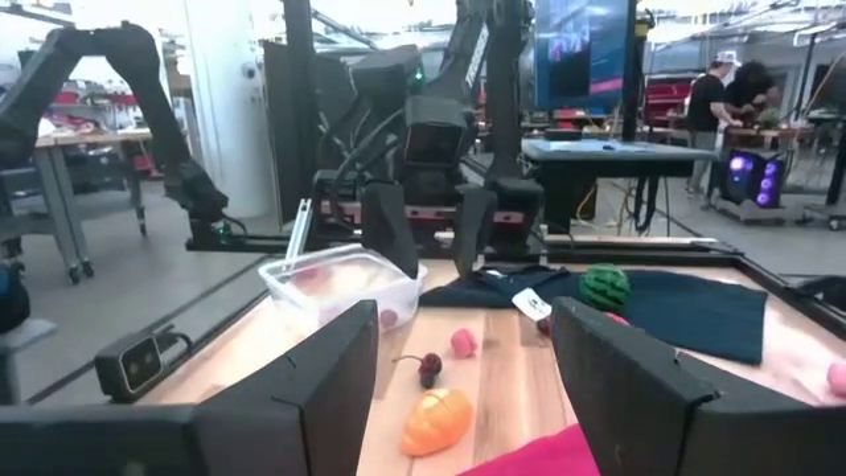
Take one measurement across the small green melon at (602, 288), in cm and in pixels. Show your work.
True size ~ 6.1 cm
Endpoints: (578, 288), (629, 288)
Size in the image = 629 - 578 = 51 px
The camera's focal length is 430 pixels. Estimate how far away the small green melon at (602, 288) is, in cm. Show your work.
Distance = focal length * true size / size in the image = 430 * 6.1 / 51 = 51.4 cm
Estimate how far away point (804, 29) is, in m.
4.072
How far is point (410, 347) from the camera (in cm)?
49.4
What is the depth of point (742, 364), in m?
0.447
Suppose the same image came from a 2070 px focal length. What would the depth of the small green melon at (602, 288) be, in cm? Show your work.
Distance = focal length * true size / size in the image = 2070 * 6.1 / 51 = 247.6 cm
